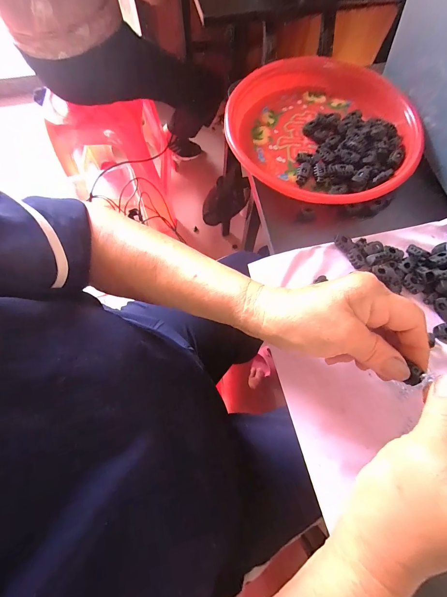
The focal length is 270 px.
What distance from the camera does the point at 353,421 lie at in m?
0.239

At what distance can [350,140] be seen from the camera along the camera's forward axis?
1.112 ft

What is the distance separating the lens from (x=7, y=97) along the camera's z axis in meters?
1.380

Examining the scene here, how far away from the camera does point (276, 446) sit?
0.412 m

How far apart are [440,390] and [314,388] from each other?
0.309 feet

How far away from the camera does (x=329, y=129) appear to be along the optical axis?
0.352 metres

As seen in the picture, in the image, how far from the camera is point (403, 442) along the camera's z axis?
6.30 inches

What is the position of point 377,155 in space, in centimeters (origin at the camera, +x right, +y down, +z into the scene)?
(18.7, -17.3, 33.2)

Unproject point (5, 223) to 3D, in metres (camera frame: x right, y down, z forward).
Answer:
(-0.151, -0.052, 0.189)

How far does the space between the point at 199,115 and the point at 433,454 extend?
1.236 meters

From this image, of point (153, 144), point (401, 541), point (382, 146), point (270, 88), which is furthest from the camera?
point (153, 144)

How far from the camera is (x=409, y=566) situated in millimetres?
143

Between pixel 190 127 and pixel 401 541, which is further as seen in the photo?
pixel 190 127

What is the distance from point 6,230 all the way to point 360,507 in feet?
0.946

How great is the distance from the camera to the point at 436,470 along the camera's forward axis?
13.9cm

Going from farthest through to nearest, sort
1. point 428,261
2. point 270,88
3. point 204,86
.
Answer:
1. point 204,86
2. point 270,88
3. point 428,261

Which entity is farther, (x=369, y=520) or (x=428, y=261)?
(x=428, y=261)

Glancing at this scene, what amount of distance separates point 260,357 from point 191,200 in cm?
87.5

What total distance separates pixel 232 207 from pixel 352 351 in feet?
2.931

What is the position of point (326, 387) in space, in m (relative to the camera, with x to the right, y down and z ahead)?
(0.093, 0.080, 0.246)

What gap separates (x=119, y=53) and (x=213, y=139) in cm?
75.0

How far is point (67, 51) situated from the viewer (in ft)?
2.195
